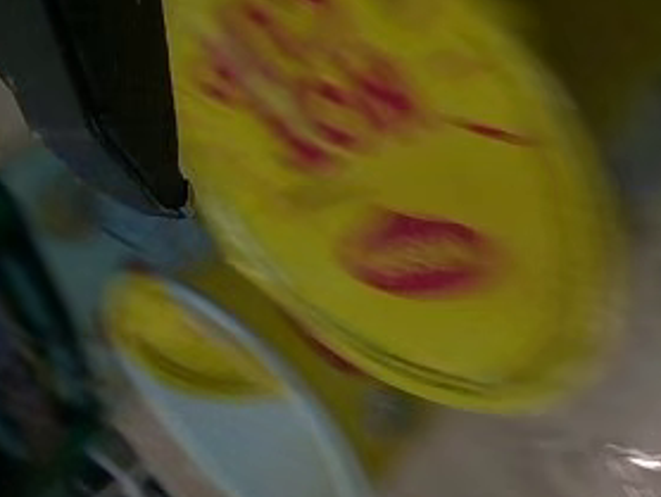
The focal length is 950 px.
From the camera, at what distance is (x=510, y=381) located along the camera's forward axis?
14.8cm

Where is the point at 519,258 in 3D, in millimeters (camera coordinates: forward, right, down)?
(133, 27, 2)

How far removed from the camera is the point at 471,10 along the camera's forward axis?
11.3 centimetres

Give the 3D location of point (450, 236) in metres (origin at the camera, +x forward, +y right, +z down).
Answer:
(0.139, 0.018, -0.002)

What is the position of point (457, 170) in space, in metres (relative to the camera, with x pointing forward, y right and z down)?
(0.131, 0.018, -0.011)

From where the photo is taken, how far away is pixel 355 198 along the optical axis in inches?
5.77

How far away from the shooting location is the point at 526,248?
131 millimetres

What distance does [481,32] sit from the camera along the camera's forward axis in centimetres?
11.4

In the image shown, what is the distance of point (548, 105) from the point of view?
0.12 m

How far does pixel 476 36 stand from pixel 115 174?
4.7 centimetres

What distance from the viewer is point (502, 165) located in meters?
0.12

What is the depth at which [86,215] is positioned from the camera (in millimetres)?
334

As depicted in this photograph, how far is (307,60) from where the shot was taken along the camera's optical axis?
0.14 m

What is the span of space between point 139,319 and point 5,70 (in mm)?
187
